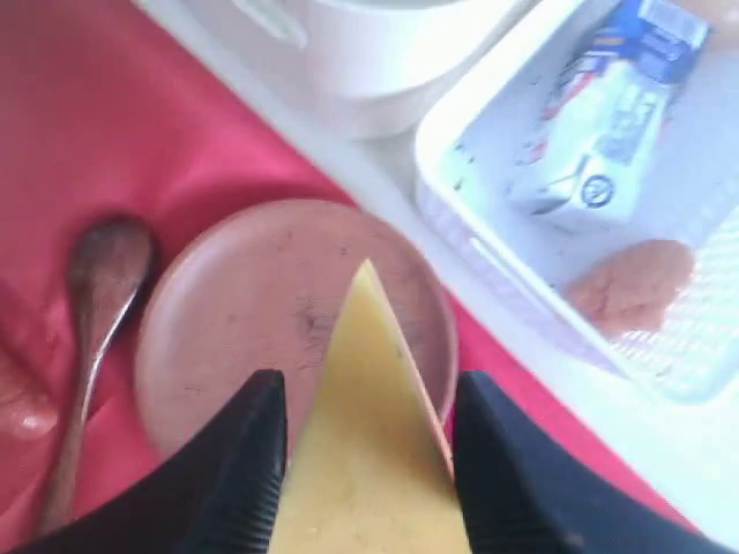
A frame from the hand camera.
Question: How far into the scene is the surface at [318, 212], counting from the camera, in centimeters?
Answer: It's 27.8cm away.

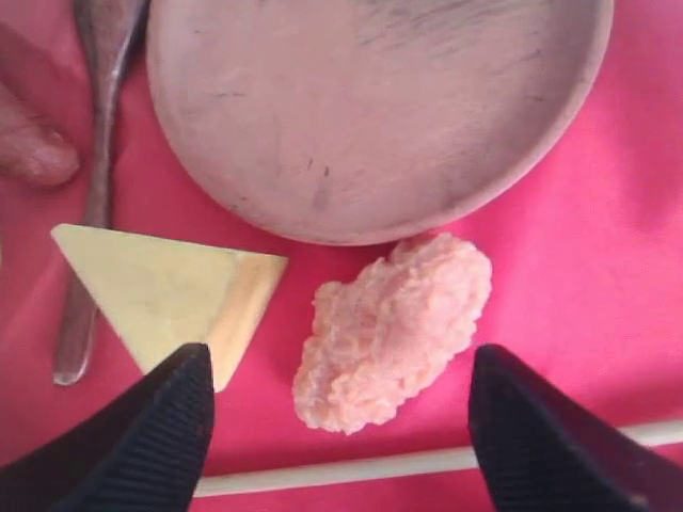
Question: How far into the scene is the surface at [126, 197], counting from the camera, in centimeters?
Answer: It's 20.0cm away.

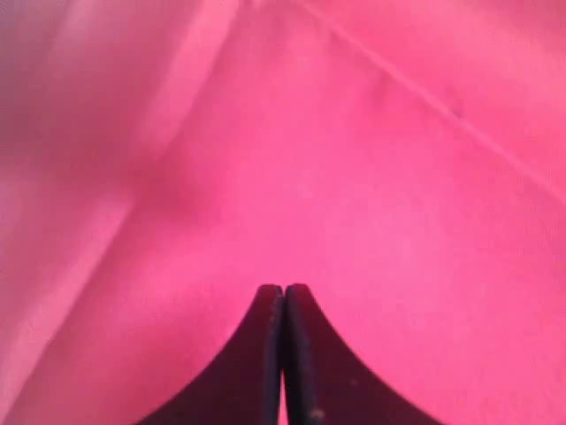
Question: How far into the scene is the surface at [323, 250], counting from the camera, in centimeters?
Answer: It's 15.5cm away.

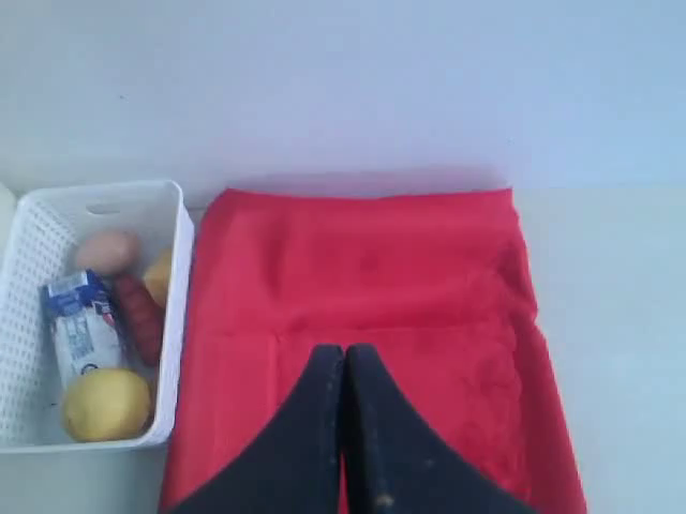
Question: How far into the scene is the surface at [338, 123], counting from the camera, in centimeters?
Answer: It's 43.3cm away.

